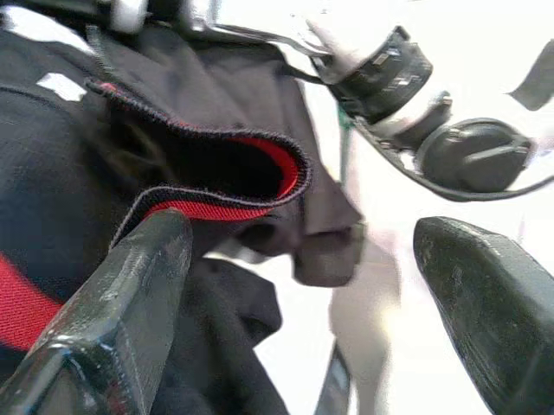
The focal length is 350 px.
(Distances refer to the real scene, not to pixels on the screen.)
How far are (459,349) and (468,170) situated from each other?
17.1cm

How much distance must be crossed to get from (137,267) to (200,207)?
0.038m

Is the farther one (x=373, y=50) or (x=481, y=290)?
(x=373, y=50)

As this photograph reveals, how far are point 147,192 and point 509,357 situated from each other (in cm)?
9.1

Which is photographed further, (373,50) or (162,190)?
(373,50)

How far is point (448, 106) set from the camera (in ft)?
0.715

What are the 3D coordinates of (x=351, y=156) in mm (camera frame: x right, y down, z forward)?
(99, -67, 486)

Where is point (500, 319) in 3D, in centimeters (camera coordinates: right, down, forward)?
(4.0, 2.1, 6.3)

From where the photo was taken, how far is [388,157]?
0.248m

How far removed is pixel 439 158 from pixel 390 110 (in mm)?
44

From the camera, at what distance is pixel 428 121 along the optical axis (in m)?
0.220

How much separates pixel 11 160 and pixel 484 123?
231mm

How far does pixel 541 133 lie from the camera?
0.201 meters

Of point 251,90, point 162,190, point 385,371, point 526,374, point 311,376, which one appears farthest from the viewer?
point 385,371

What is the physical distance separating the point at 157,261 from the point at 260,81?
159 millimetres

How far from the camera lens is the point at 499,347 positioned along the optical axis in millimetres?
63

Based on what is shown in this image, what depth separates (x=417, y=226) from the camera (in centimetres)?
9.9

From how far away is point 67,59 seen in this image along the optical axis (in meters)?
0.140

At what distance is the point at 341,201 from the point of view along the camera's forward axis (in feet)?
0.750

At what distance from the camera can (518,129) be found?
204mm

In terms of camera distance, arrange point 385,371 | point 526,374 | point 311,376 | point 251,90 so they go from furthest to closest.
1. point 385,371
2. point 311,376
3. point 251,90
4. point 526,374

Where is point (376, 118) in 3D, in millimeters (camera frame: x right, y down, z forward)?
(63, -56, 228)
